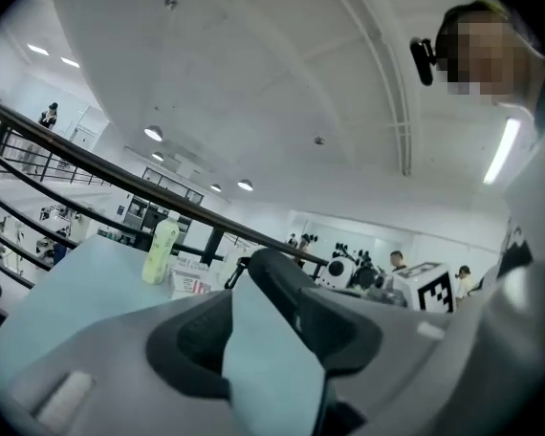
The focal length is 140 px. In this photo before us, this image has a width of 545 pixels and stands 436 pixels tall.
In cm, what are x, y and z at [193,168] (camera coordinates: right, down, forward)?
(-354.2, -224.3, 578.9)

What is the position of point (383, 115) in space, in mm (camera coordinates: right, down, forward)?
(2050, -1868, 1930)

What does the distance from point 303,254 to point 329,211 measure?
109.81 inches

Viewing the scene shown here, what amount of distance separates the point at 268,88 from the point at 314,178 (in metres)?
2.88

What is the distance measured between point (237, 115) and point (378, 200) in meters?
4.15

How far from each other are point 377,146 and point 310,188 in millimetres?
2248

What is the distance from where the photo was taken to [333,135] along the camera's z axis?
298.8cm

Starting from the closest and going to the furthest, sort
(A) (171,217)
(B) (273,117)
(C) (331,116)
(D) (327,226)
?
(A) (171,217) → (C) (331,116) → (B) (273,117) → (D) (327,226)

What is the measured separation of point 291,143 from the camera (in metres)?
3.80

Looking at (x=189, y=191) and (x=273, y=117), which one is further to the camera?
(x=189, y=191)

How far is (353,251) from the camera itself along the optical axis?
15.464 feet

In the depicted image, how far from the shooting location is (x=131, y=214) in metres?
5.40

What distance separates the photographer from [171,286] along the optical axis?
0.34m

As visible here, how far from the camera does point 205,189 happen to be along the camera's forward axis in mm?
6373

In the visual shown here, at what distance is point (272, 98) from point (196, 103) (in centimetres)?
221.4

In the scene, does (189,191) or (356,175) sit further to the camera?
(189,191)

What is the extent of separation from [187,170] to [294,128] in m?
4.96

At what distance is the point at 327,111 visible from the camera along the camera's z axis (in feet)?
7.99

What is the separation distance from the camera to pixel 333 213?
373.6 cm

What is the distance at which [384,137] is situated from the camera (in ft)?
7.68

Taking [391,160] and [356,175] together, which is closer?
[391,160]

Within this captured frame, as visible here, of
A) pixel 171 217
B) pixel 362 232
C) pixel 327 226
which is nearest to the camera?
pixel 171 217

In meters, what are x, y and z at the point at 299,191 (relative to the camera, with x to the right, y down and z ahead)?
(0.916, -0.882, 4.751)
